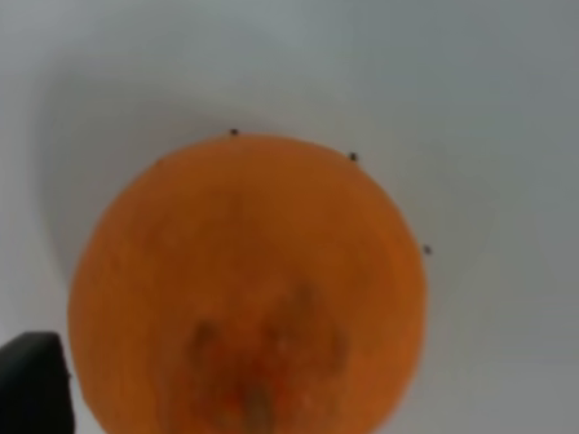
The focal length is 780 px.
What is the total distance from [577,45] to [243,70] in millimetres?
95

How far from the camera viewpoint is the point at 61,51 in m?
0.221

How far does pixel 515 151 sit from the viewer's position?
0.723 feet

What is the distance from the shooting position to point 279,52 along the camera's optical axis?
0.723 ft

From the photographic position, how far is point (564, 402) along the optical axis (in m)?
0.224

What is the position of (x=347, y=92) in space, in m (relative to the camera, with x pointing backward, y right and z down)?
(-0.220, 0.016, -0.035)

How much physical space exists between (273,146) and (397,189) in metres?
0.038

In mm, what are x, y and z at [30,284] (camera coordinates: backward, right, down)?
(-223, -71, 19)

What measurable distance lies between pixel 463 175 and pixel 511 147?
0.016m

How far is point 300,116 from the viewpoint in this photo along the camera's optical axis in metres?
0.221

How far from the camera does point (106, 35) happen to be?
22.1 centimetres

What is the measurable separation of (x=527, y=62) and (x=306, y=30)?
64 millimetres

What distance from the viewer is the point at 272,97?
221 mm

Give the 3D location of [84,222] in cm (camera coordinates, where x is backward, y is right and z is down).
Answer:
(-22.3, -5.7, 0.2)

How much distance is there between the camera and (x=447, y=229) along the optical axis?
0.221 m

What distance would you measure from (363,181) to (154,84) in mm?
64

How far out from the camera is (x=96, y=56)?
22.1 cm

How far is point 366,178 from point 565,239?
6.0 cm
